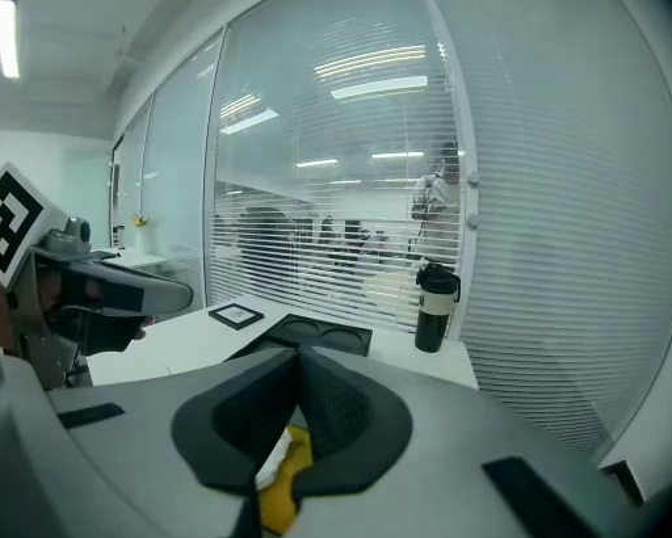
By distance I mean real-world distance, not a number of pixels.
dist the spot at <381, 72> to the spot at <355, 70>:
9.1 cm
the spot at <389, 351> z-depth:
47.4 cm
the spot at <355, 70> distance from viewpoint:
47.0 cm
dist the spot at <389, 351> to the spot at <361, 143>:
57.5 cm
